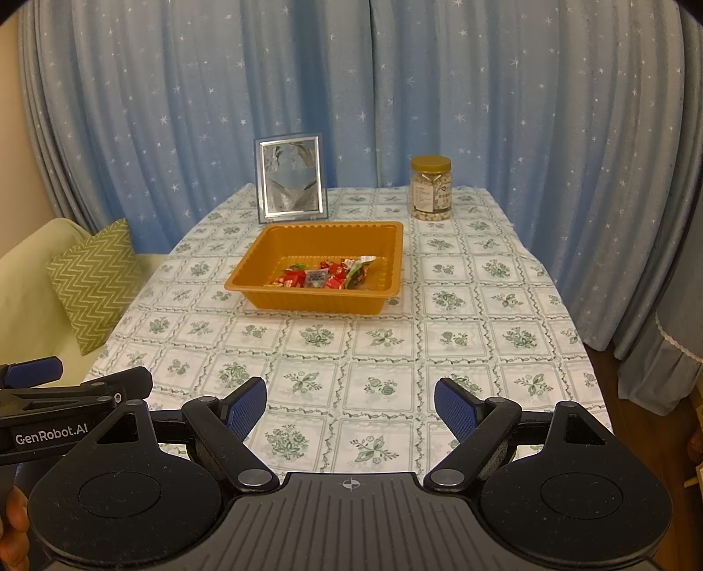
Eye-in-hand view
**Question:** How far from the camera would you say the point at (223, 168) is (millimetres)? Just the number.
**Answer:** 1009

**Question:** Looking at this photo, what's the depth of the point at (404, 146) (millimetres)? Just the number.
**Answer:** 928

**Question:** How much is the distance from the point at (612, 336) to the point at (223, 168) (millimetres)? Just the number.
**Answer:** 1823

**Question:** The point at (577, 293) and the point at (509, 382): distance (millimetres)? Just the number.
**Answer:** 1161

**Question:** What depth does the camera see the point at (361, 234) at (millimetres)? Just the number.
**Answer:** 616

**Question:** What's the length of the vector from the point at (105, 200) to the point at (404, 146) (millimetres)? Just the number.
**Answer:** 1270

